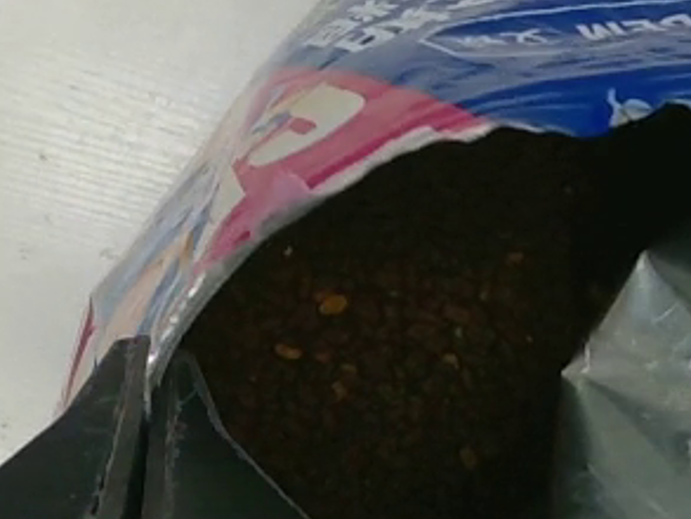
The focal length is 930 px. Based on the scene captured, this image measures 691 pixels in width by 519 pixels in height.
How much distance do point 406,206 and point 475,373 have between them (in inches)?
2.31

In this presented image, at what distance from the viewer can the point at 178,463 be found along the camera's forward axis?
9.3cm

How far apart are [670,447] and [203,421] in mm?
166

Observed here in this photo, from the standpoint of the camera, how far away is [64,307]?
430mm

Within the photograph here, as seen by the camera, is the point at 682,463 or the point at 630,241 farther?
the point at 630,241

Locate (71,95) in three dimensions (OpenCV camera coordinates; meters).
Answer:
(-0.131, -0.079, 0.431)

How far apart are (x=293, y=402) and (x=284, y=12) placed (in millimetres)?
216

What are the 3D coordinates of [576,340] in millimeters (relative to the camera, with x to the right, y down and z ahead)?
(74, 27, 318)

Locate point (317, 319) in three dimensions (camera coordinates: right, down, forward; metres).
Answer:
(-0.010, 0.019, 0.303)

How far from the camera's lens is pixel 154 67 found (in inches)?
17.14

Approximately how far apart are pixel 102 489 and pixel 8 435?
1.231 ft

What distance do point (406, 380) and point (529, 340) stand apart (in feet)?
0.138

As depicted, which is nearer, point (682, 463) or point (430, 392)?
point (682, 463)

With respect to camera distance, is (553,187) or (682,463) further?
(553,187)

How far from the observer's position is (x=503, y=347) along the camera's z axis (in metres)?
0.313

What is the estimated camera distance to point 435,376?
310mm

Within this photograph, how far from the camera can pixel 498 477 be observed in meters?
0.315

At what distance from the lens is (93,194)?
17.01 inches

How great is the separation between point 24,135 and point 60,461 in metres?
0.368

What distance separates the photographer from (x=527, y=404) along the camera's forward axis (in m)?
0.315

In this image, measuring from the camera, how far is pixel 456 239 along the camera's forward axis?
31.3 cm
